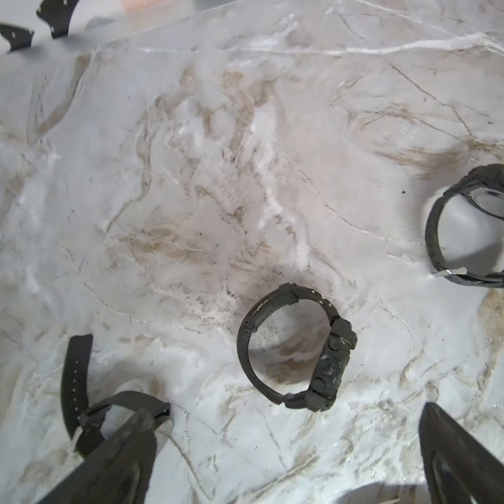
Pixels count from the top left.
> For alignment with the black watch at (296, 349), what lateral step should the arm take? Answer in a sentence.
My estimate is 0.5 inches to the right.
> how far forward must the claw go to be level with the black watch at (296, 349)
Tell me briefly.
About 4.0 inches, forward only.
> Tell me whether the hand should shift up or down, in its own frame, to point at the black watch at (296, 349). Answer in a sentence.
It's down.
